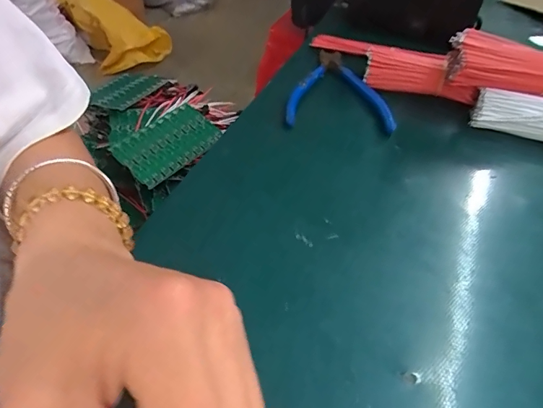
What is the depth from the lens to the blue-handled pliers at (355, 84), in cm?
41.3
